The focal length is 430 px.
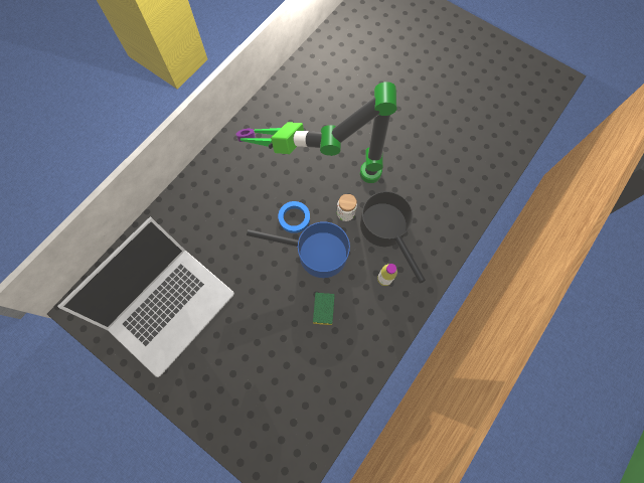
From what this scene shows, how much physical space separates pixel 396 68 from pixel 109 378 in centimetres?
186.7

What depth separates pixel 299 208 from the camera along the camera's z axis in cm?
151.8

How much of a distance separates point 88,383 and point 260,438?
1.117 metres

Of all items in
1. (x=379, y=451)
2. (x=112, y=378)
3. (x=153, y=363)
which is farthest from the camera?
(x=112, y=378)

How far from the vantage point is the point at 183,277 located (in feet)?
4.686

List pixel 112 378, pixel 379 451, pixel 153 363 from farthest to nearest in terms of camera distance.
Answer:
pixel 112 378
pixel 379 451
pixel 153 363

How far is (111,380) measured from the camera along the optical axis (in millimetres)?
1967

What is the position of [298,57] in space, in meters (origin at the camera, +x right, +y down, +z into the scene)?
(-0.096, -0.747, 1.737)

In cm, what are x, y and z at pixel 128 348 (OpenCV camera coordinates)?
(-61.4, 34.0, 135.4)

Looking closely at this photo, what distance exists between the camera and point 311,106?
166.4 centimetres

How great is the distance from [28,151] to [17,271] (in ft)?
4.886

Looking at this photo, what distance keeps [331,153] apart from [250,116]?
55.9 cm

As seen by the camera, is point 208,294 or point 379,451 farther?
point 379,451

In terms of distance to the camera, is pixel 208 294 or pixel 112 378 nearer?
pixel 208 294

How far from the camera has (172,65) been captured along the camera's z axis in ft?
7.644

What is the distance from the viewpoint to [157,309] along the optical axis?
4.571ft

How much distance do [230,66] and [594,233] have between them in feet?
3.997

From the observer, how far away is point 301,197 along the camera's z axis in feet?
5.052

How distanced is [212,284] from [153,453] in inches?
38.67

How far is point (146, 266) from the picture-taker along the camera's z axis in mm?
1358

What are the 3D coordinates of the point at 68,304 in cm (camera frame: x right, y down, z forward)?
(-71.6, 17.8, 120.7)

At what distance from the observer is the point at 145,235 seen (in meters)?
1.292
